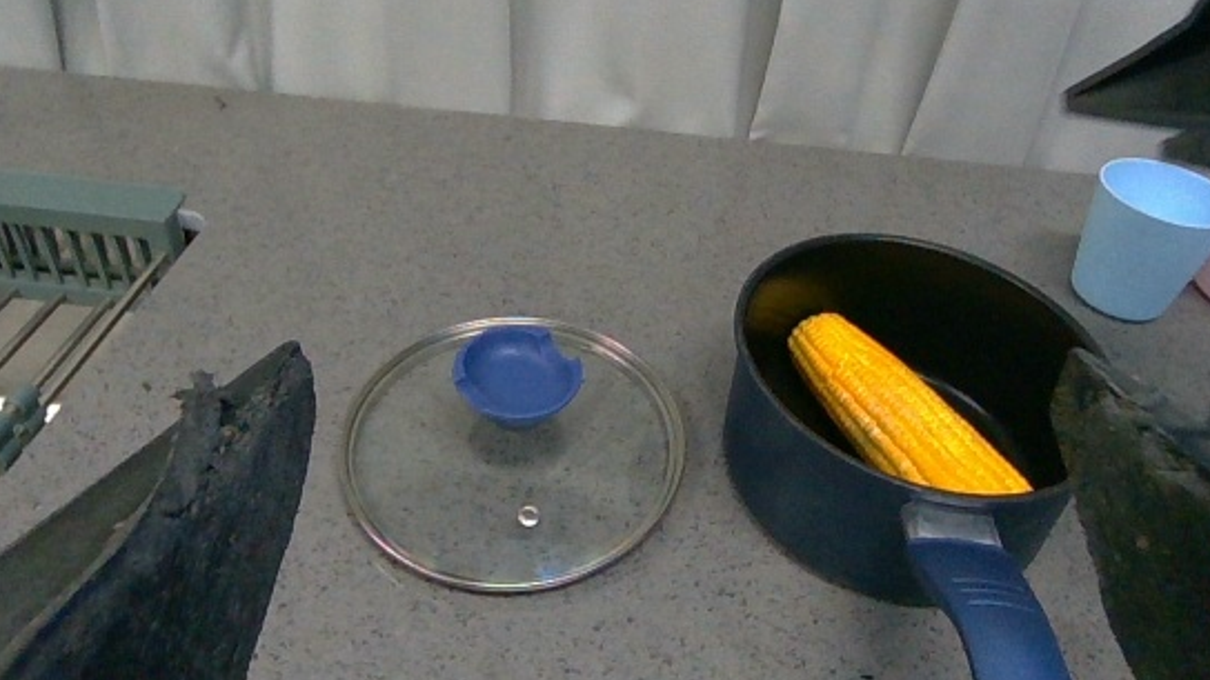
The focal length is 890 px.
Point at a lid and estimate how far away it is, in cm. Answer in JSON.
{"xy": [486, 505], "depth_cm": 41.4}
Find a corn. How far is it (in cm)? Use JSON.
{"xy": [879, 401], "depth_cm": 40.5}
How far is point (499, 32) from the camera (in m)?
0.699
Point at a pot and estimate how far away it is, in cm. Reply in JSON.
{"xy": [904, 543], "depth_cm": 33.2}
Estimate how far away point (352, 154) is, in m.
0.676
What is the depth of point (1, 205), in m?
0.600
